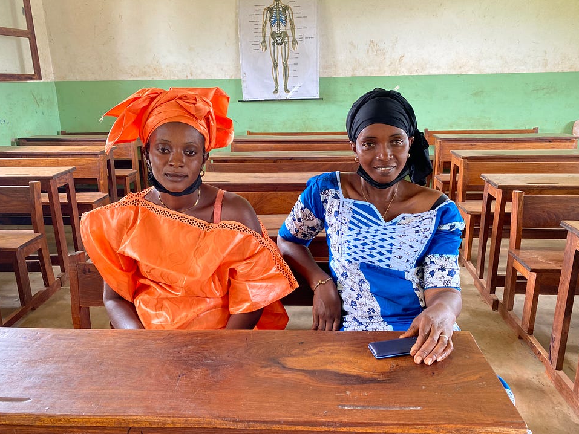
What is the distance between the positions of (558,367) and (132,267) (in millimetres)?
1944

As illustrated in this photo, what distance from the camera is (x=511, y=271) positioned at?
2.60 metres

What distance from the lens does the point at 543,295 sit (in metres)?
2.97

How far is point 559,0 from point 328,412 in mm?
6812

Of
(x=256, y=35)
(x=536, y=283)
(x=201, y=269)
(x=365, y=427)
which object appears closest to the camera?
(x=365, y=427)

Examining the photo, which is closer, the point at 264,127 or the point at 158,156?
the point at 158,156

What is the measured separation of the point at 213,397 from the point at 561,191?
2744 millimetres

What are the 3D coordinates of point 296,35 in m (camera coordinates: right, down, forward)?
(0.10, -2.45, 6.03)

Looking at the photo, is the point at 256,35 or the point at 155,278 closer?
the point at 155,278

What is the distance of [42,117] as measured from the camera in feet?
19.5

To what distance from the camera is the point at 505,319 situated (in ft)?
8.71

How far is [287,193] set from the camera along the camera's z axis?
2373 millimetres

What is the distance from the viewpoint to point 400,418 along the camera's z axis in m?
0.71

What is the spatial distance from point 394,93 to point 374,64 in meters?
5.17

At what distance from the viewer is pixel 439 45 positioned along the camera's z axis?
6.01 metres

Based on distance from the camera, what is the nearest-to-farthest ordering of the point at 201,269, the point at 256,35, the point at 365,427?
the point at 365,427 < the point at 201,269 < the point at 256,35

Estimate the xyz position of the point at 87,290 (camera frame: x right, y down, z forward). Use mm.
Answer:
(-649, 236, 1418)

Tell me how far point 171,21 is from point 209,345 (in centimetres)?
608

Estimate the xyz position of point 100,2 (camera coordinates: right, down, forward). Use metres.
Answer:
(-2.56, -2.91, 5.98)

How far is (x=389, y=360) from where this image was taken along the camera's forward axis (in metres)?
0.87

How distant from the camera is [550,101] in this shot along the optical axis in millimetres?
6081

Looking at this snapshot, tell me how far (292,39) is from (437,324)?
18.8 feet

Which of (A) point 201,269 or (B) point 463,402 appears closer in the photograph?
(B) point 463,402
